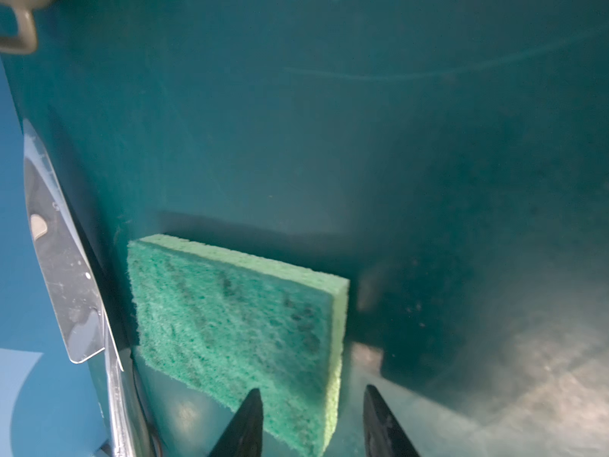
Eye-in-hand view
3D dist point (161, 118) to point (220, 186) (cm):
4.5
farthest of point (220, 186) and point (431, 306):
point (220, 186)
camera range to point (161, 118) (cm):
12.8
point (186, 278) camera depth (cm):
11.4
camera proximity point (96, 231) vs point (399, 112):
point (399, 112)
